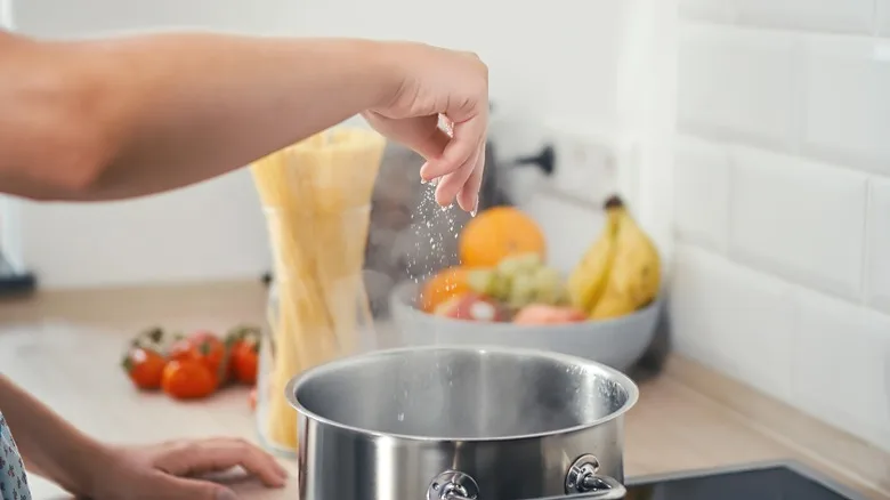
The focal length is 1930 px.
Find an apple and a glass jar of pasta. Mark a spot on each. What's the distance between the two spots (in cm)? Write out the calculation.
Apple: pixel (548, 315), depth ≈ 184.3 cm
Glass jar of pasta: pixel (314, 264), depth ≈ 172.8 cm
Offset in the image plane ≈ 22.2 cm
Depth offset = 184.3 − 172.8 = 11.5 cm
Straight-line distance = √(offset in the image plane² + depth offset²) = √(22.2² + 11.5²) = 25.0 cm
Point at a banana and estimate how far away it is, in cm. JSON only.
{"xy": [629, 271], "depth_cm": 187.3}
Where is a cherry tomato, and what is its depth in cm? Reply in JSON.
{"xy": [202, 352], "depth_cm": 191.4}
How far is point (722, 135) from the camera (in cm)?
183.6
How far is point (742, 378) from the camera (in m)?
1.827
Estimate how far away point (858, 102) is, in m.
1.637
